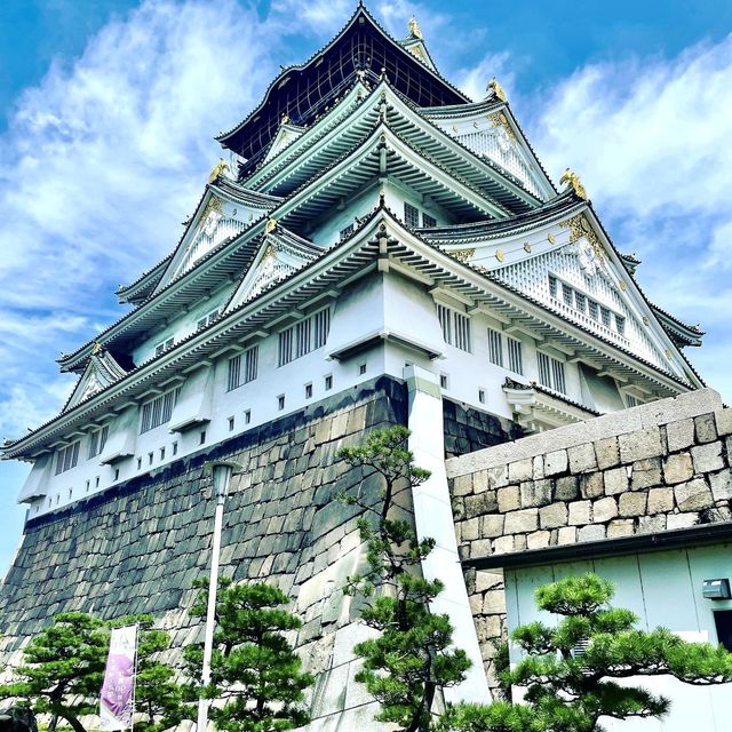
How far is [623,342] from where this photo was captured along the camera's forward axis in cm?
2239

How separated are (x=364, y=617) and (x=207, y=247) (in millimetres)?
21204

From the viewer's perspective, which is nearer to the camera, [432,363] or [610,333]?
[432,363]

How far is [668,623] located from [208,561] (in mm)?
11394

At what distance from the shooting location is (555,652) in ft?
25.6

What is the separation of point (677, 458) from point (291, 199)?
1553 centimetres

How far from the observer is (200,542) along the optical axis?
18.5 m

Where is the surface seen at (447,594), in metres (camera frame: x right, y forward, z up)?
(1.30, 12.27, -3.62)

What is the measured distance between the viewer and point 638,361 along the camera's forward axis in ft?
65.9

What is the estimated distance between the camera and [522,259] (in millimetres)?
19641

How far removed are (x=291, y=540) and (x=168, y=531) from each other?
5823 millimetres

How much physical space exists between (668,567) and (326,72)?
2852cm

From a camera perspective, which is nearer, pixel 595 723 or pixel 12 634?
pixel 595 723

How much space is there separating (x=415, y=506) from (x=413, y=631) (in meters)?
4.06

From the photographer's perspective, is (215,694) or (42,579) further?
(42,579)

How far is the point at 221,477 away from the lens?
11430 mm

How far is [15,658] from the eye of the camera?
2314 centimetres

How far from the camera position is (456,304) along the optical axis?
17.6 metres

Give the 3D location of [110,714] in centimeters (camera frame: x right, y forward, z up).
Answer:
(-381, 1155, -520)

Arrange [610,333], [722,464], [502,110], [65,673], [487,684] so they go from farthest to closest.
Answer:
[502,110], [610,333], [65,673], [487,684], [722,464]

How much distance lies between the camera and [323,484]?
1552 cm

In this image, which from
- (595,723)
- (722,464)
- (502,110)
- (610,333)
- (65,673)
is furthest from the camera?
(502,110)

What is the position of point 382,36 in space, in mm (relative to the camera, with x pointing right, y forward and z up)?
(663, 30922, 13183)
